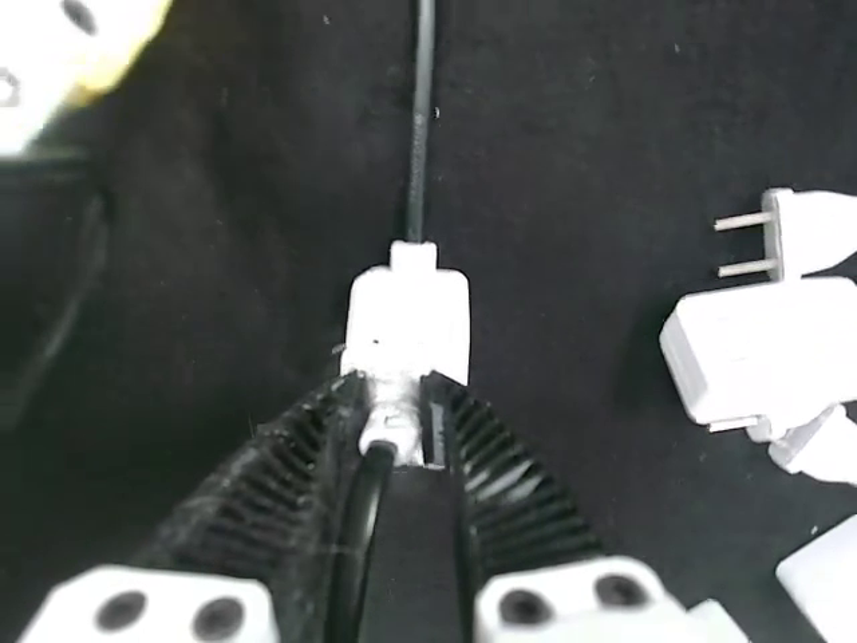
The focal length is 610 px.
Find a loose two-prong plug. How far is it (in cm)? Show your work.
Position in the image: (801, 228)
Edge pixels: (785, 189), (785, 280)
Apparent size = 280 - 189 = 91 px
True size ≈ 2.1 cm
Distance = focal length × true size / apparent size = 610 × 2.1 / 91 = 14.1 cm
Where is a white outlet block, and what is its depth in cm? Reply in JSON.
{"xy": [743, 351], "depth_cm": 13.8}
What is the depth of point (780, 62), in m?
0.134
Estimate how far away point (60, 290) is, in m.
0.148
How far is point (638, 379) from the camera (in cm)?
16.3
